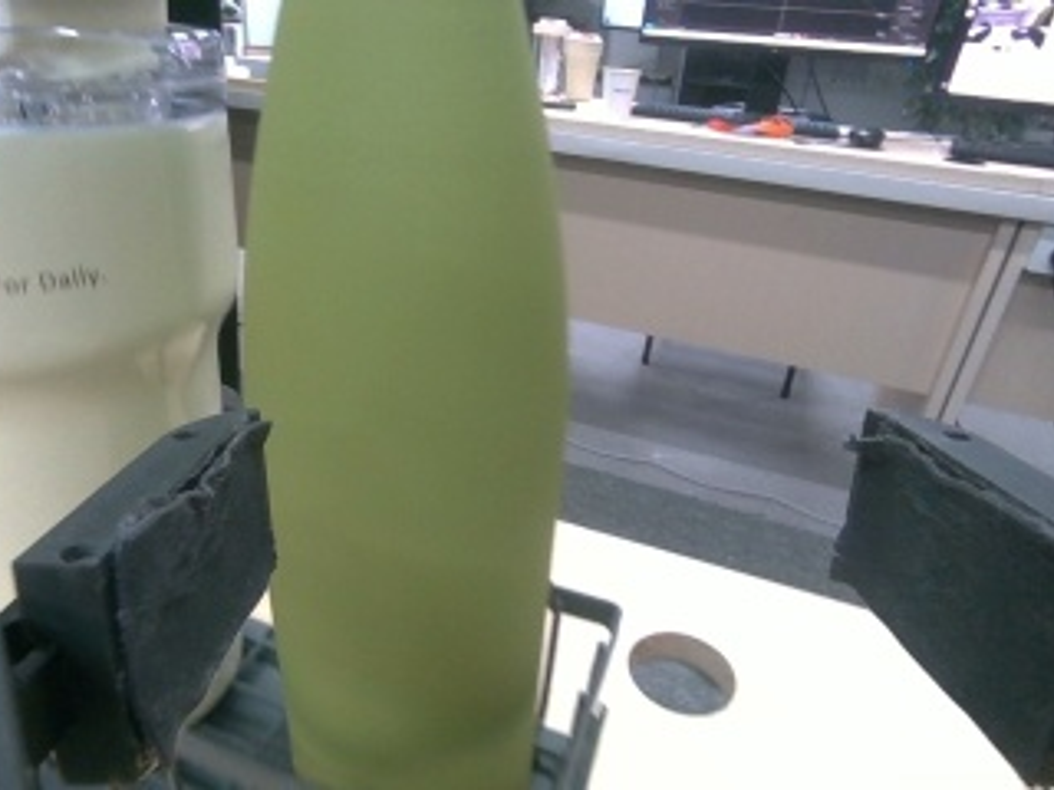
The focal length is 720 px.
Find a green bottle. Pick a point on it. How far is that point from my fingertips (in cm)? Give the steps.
Where the fingertips would meet: at (546, 436), depth ≈ 11.2 cm
Green bottle: at (406, 370), depth ≈ 12.6 cm
Ahead = object depth - fingertip depth = 12.6 - 11.2 = 1.4 cm
Right of the fingertips ≈ -2.3 cm
Down from the fingertips ≈ -1.1 cm
Distance = √(ahead² + right² + down²) = √(1.4² + (-2.3)² + (-1.1)²) = 2.9 cm
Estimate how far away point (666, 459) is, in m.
1.730
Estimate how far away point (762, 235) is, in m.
1.364
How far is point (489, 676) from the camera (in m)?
0.160
